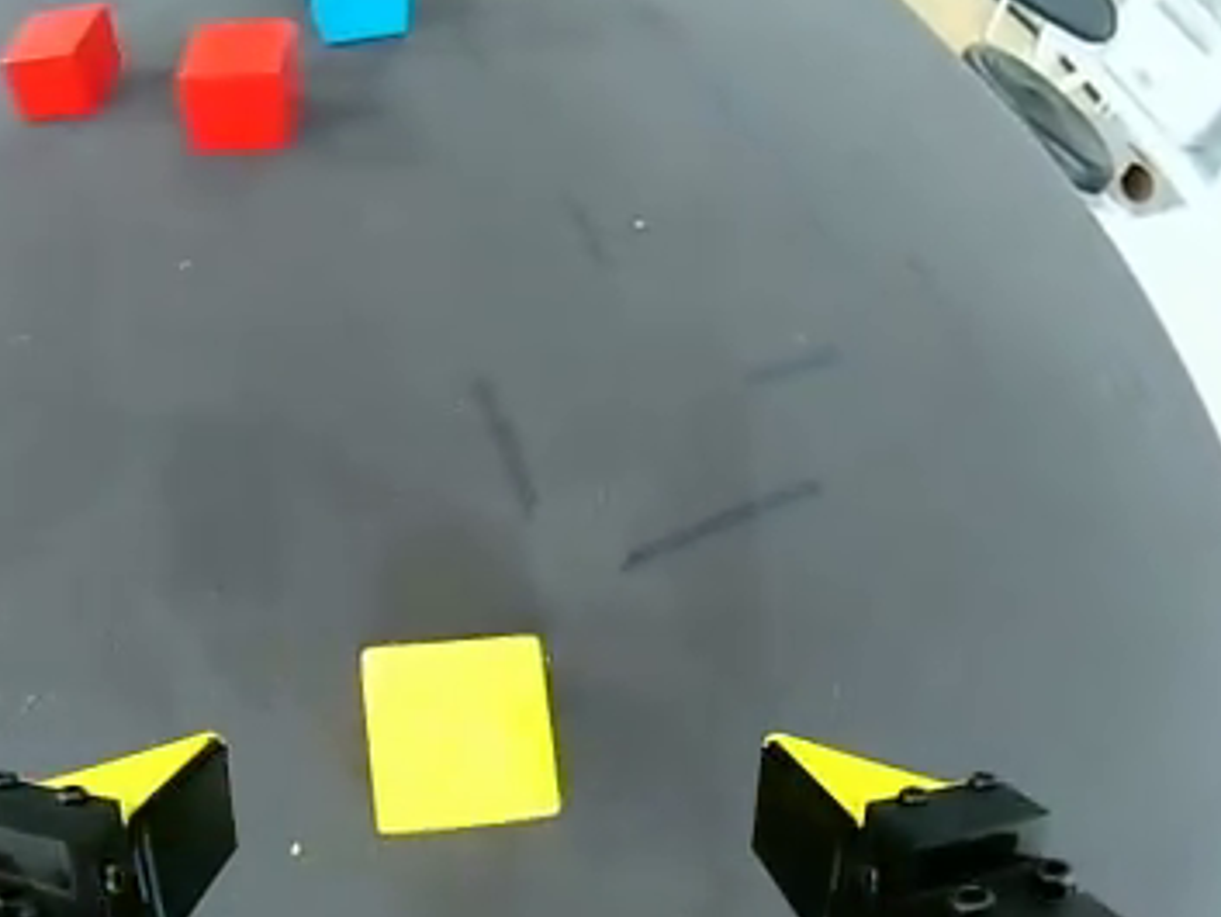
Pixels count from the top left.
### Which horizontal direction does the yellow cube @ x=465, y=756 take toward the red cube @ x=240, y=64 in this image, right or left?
left

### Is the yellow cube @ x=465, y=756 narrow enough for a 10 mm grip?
no

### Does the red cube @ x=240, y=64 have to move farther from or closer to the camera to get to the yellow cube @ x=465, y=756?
closer

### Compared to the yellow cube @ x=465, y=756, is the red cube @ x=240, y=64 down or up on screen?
up

